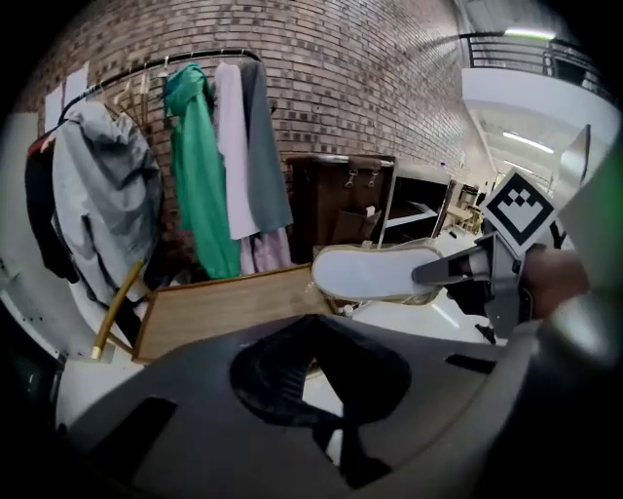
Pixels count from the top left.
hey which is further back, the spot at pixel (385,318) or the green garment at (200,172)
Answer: From the camera's viewpoint, the farther of the spot at pixel (385,318) and the green garment at (200,172) is the spot at pixel (385,318).
